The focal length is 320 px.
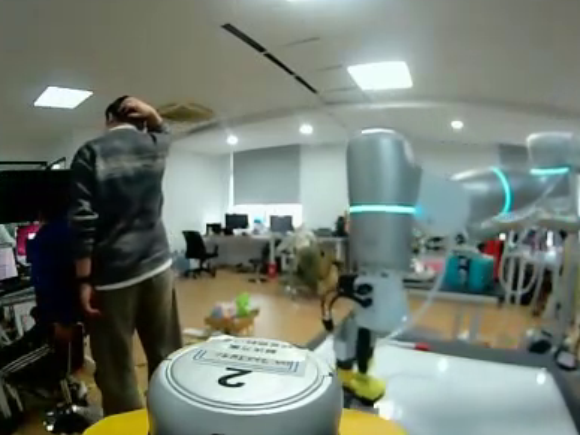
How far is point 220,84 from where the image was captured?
3364 mm

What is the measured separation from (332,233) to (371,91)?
90.09 inches

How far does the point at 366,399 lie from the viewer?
42.8 centimetres

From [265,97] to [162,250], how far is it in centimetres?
317.7

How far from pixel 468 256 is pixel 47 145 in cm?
598.3

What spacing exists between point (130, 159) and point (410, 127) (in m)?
4.41

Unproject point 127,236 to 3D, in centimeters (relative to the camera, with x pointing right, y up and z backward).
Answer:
(-58.3, -5.5, -104.2)

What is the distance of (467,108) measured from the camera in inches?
133.82

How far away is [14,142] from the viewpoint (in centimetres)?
368.6

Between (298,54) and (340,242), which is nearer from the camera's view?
(298,54)

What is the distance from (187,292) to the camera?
4233 millimetres

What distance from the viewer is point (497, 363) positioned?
1.886ft

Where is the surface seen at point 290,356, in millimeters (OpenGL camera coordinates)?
(1, -36, -78)

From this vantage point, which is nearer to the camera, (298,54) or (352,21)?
(352,21)

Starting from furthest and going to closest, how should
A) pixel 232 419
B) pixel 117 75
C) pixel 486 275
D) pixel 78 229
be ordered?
pixel 117 75 → pixel 486 275 → pixel 78 229 → pixel 232 419

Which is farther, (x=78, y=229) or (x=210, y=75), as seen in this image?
(x=210, y=75)

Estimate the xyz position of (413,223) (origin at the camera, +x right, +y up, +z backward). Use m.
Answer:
(0.176, -0.003, -0.431)

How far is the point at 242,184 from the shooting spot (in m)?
5.99

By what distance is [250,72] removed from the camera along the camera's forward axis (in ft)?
10.23

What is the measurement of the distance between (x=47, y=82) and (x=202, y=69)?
1678 millimetres

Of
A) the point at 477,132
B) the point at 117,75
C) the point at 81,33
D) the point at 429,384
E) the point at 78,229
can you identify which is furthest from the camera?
the point at 477,132

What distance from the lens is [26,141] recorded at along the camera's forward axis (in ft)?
12.59

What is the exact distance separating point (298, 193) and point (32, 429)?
5.12 m
